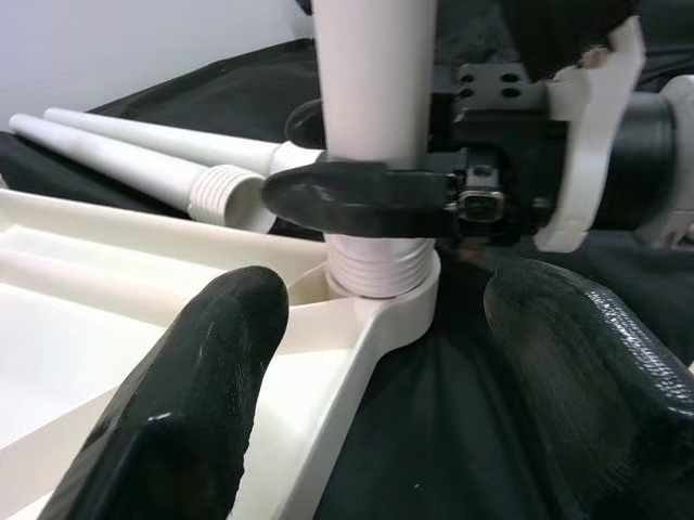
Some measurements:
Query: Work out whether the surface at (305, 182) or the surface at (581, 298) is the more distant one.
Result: It's the surface at (305, 182).
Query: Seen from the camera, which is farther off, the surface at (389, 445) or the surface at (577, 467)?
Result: That's the surface at (389, 445).
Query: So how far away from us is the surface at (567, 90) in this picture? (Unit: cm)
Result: Estimated at 11.7 centimeters.
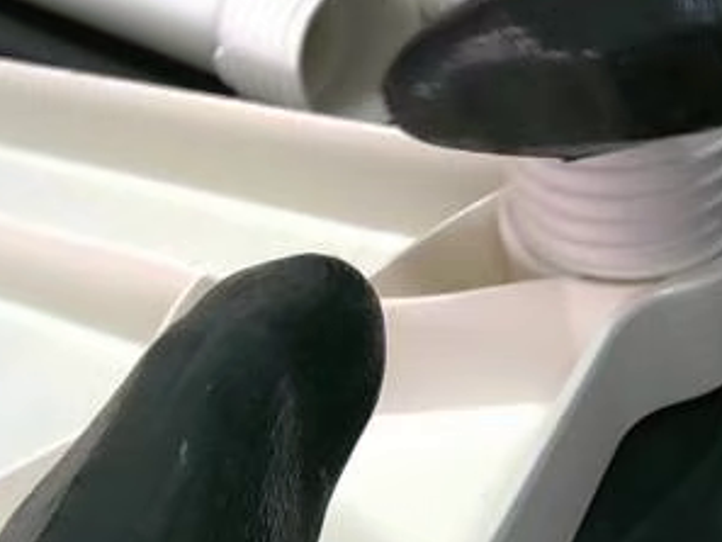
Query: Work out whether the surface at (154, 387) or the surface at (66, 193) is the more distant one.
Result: It's the surface at (66, 193).
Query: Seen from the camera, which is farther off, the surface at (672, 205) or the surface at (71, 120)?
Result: That's the surface at (71, 120).
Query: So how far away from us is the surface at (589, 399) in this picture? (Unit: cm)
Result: Estimated at 16.3 centimeters.
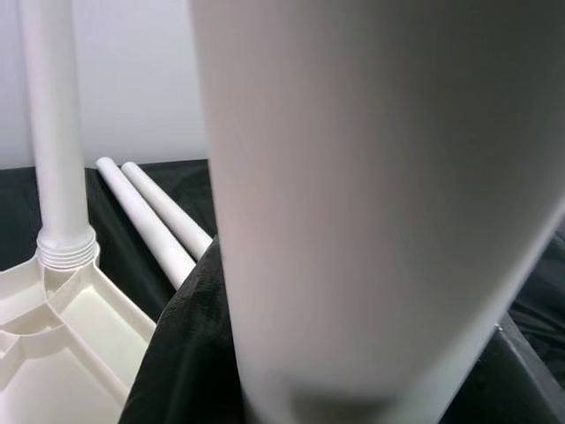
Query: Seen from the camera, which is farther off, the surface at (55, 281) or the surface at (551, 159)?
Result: That's the surface at (55, 281).
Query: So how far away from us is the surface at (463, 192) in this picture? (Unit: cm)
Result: Estimated at 4.8 centimeters.
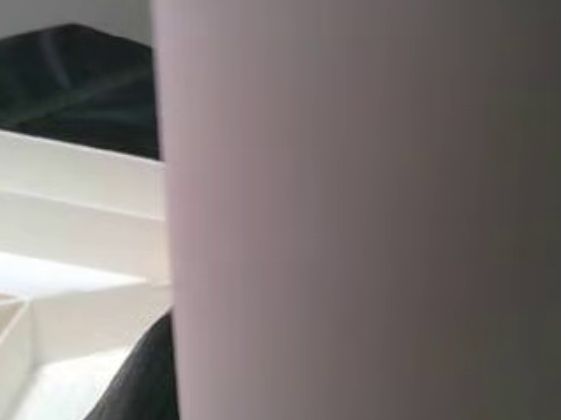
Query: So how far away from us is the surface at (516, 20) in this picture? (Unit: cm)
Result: Estimated at 4.5 centimeters.
